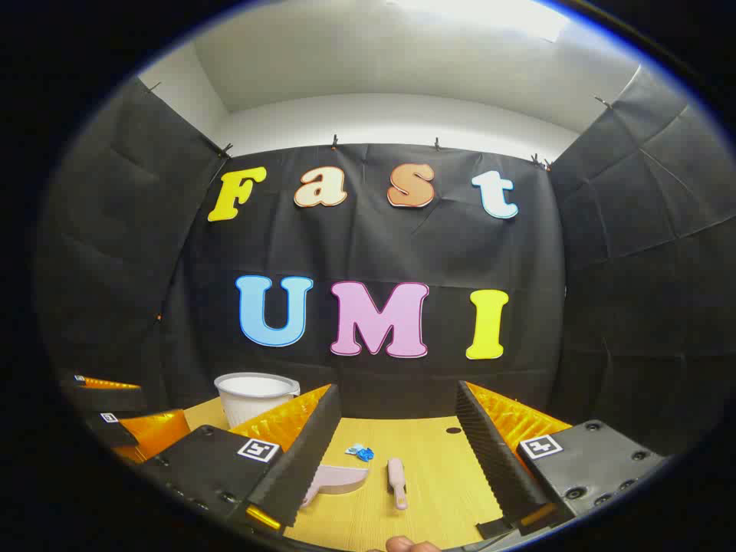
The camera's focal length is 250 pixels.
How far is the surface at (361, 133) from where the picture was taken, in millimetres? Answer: 1155 mm.
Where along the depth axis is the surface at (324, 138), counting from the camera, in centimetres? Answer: 115.0 cm.
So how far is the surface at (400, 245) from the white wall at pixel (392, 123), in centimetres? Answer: 129.0 cm.
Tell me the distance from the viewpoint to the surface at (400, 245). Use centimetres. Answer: 92.6 cm.
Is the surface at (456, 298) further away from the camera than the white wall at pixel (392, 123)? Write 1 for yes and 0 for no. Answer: 0
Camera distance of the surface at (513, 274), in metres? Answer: 0.866 m.
